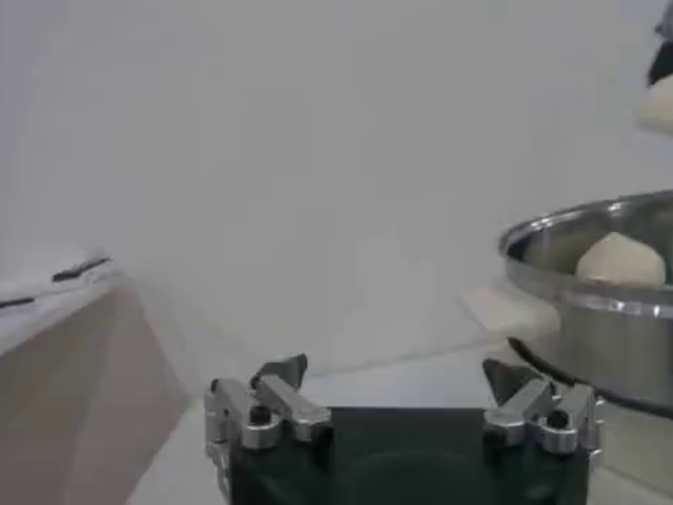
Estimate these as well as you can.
[request] How far apart are pixel (433, 361) and pixel (403, 36) in real space, point to point?
[reply] 44.3 cm
[request] the depth at pixel (433, 361)?
[reply] 64.7 cm
[request] How far would I have to move to get from pixel (414, 294) to pixel (32, 33) in a straight line?
[reply] 60.2 cm
[request] Distance of pixel (358, 45) relative to pixel (108, 56)?
[reply] 32.0 cm
